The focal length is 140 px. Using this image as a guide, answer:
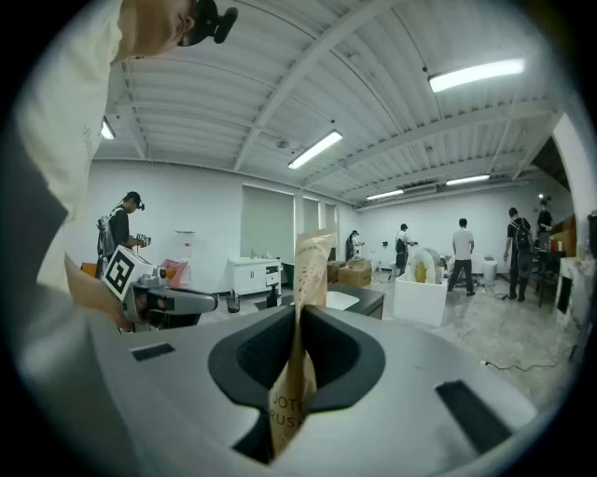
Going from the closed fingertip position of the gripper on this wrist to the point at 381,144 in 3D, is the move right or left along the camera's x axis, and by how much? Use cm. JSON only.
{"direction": "right", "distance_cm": 158.2}

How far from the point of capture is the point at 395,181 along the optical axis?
11.382ft

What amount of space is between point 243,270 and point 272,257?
0.973m

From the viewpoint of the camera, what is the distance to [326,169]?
332.8 centimetres

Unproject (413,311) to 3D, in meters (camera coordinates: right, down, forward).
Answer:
(1.732, 1.171, 1.578)

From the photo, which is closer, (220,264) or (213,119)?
(213,119)

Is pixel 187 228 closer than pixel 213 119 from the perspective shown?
No

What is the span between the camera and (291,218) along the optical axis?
4112 mm

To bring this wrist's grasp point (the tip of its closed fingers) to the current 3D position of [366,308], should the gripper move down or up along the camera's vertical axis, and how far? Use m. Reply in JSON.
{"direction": "down", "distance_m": 0.416}

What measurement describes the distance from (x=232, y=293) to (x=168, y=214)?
2.163 metres

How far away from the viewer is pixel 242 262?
104.70 inches

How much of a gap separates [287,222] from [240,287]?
7.229ft

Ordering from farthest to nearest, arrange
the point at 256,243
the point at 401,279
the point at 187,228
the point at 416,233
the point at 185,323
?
1. the point at 416,233
2. the point at 256,243
3. the point at 187,228
4. the point at 401,279
5. the point at 185,323

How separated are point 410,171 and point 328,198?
2.882 meters

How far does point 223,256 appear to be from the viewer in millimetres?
2882

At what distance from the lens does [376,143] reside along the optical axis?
2.209m

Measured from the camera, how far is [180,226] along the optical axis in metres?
2.388

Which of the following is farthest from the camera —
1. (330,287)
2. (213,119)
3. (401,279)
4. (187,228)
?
(187,228)

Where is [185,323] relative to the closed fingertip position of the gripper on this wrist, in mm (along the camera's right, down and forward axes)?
(-185, 101, 68)

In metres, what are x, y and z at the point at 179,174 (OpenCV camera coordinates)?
(-2.580, -1.288, 2.373)

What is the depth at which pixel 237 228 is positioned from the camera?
3121mm

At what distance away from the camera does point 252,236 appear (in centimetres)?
336.5

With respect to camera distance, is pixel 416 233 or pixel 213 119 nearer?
pixel 213 119

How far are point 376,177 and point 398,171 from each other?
66.1 centimetres

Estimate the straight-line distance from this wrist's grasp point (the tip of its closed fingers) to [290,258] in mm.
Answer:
3997

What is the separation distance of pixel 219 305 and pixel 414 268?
3.726 m

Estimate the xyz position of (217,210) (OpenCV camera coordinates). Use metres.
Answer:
(-1.803, -0.532, 2.875)
